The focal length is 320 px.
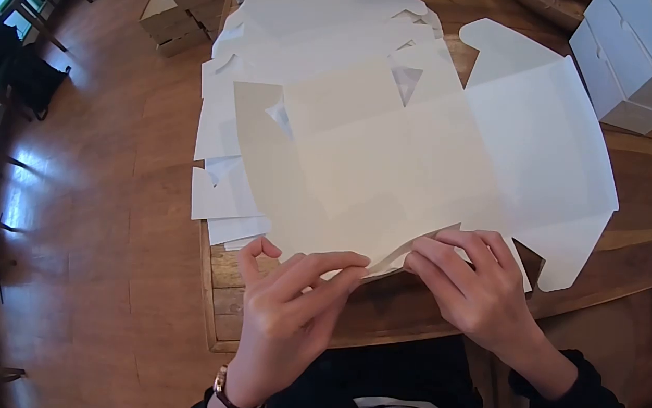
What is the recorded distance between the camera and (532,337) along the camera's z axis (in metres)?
0.220

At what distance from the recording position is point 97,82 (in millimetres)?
1523

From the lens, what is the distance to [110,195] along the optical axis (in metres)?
1.267

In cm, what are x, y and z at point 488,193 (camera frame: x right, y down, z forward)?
(16.8, -1.4, 30.2)

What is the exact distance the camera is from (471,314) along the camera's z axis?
0.211 metres

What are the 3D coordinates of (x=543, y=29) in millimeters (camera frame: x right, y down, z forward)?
(360, -314, 394)

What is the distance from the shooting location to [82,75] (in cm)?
164.6

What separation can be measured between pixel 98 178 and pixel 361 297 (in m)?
1.579

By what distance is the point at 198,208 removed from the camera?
34.5 cm

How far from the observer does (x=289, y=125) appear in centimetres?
33.6

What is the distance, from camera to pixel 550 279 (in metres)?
0.258

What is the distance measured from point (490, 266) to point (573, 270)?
0.124 metres

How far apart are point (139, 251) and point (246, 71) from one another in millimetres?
1122

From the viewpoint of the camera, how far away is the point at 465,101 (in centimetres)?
30.6

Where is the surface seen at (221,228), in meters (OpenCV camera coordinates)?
(-0.116, 0.025, 0.344)
